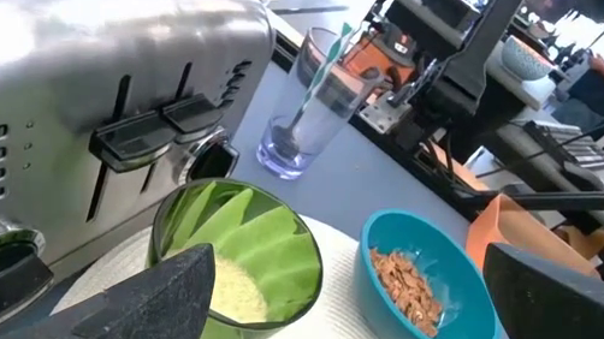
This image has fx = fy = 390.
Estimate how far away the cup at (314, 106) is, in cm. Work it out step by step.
True span ≈ 7.4 cm
Opposite edges: (281, 89), (345, 122)
Span in pixels = √((345 − 281)² + (122 − 89)²) = 72 px
Distance from the camera = focal length × true span / span in pixels = 390 × 7.4 / 72 = 40.1 cm
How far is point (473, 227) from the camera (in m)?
0.576
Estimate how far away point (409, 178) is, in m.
0.618
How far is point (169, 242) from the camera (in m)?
0.201
